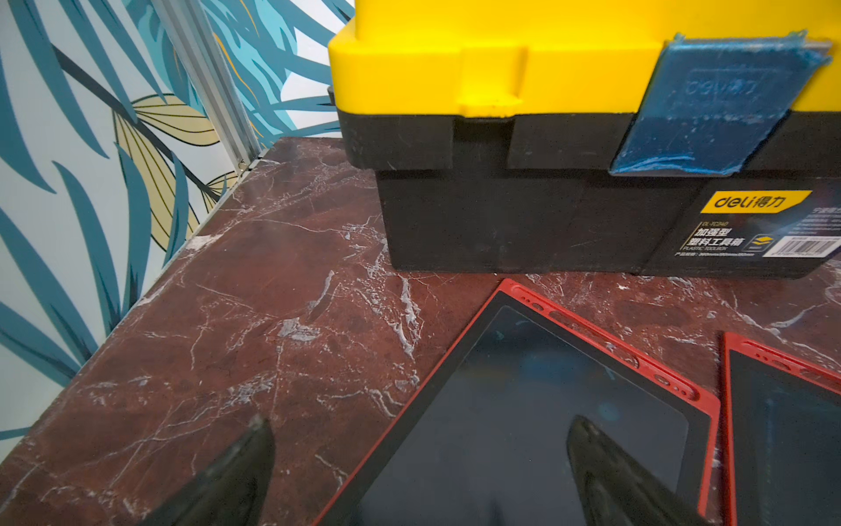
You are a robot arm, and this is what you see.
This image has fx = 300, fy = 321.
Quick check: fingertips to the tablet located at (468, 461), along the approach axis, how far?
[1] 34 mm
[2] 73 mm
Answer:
[1] 34 mm
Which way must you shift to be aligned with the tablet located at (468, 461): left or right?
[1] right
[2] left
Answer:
[1] right
